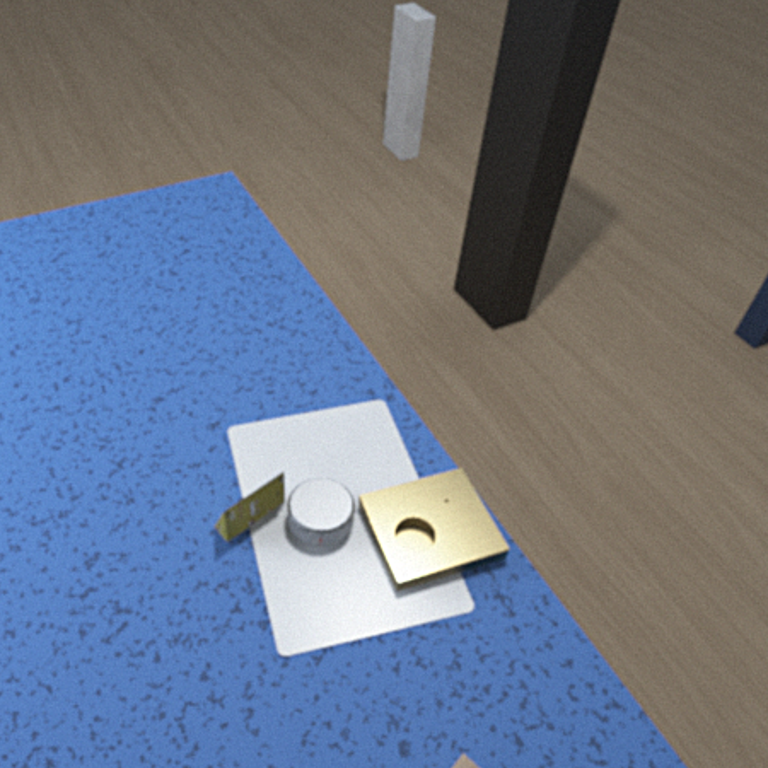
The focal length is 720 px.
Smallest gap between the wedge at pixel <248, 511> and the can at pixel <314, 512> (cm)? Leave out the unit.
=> 1.1
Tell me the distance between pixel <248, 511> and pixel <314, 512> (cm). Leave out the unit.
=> 8.2
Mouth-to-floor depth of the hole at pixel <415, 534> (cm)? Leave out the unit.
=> 2.0
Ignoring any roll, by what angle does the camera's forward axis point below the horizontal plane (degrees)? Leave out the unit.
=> 45
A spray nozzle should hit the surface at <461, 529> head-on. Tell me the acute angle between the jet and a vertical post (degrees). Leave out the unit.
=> 0
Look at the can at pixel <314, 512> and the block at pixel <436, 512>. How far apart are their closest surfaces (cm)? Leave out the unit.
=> 1.1
